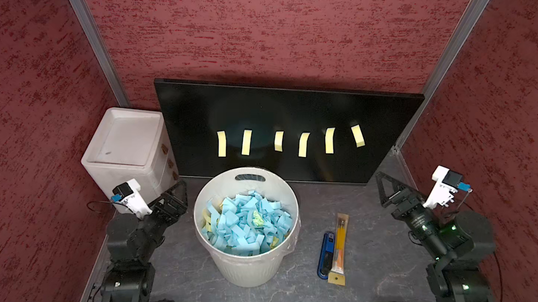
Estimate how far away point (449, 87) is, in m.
0.951
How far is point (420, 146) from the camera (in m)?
1.118
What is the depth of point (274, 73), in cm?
99.5
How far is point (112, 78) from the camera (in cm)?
99.1
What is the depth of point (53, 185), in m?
0.730
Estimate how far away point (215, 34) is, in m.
0.884
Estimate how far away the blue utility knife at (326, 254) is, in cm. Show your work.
Physical size ≈ 15.0 cm
Opposite edges: (322, 278), (330, 231)
Apparent size = √((330 - 322)² + (278 - 231)²) = 48 px
Focal length ≈ 270 px
Depth = focal length · physical size / apparent size = 270 · 15.0 / 48 = 84.4 cm
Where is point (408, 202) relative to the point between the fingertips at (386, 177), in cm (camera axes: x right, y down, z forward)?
0.4, 4.7, -8.8
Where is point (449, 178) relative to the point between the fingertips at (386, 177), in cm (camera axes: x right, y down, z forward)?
8.0, -0.3, -9.7
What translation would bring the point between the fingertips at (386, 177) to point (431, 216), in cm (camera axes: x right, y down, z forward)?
4.7, 7.5, -9.3
